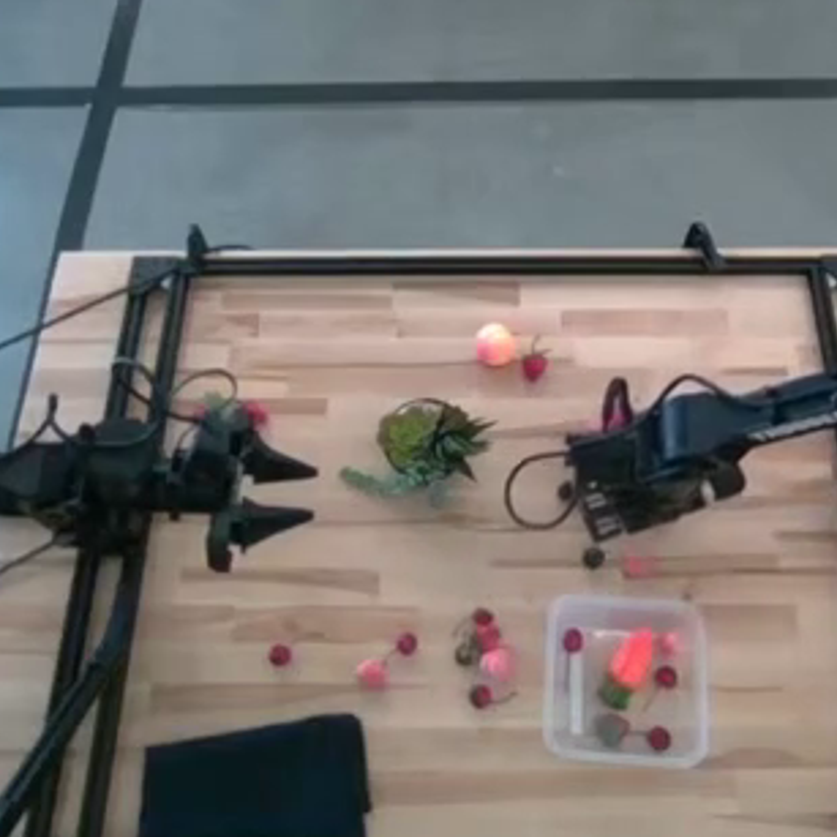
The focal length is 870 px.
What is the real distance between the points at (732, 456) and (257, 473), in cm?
49.6
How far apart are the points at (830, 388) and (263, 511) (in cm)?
54.4
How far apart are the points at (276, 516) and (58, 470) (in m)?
0.217
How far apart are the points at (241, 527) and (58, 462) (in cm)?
19.3
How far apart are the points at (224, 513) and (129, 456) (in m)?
0.105
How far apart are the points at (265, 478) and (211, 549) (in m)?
0.137
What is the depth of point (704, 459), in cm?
78.6
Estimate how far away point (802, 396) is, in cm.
73.1
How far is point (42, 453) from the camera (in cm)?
86.0
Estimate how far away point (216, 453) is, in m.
0.841
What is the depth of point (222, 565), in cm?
84.3
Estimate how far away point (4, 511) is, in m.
0.905
